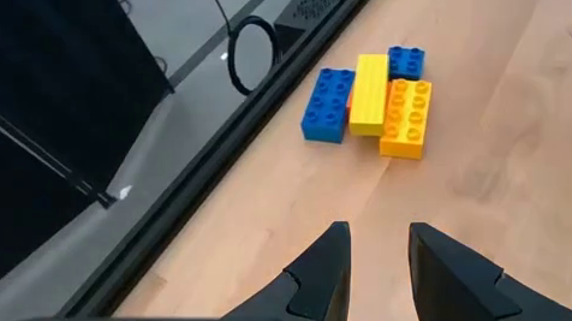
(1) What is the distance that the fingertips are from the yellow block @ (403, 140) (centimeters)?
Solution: 18.8
